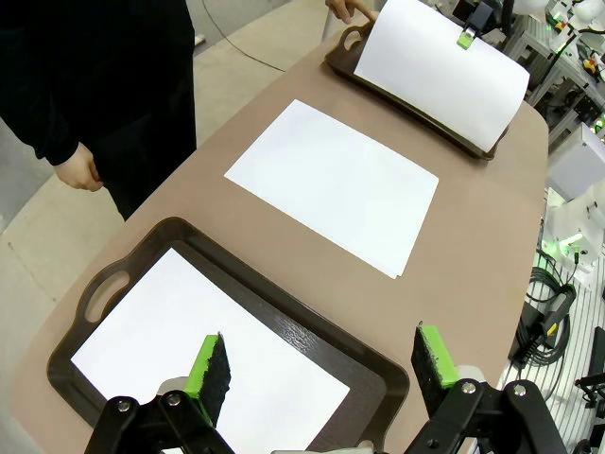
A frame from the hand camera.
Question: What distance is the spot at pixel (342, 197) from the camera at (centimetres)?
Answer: 52.0 cm.

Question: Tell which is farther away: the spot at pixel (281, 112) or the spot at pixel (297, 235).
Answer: The spot at pixel (281, 112).

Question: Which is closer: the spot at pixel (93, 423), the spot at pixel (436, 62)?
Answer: The spot at pixel (93, 423).

